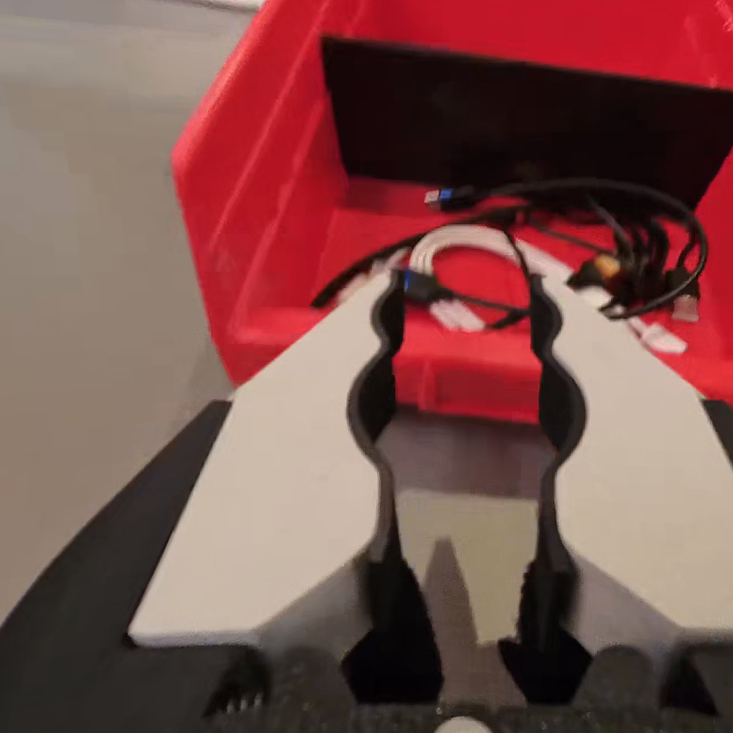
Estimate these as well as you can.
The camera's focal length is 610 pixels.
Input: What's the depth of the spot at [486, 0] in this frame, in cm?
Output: Approx. 35 centimeters
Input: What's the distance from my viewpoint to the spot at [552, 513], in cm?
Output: Approx. 7 centimeters
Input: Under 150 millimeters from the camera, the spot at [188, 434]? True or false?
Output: True
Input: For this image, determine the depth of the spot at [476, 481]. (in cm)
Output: Approx. 21 centimeters
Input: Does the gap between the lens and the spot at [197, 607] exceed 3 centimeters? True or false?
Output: True
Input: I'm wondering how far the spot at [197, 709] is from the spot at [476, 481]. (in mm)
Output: Approx. 161 millimeters
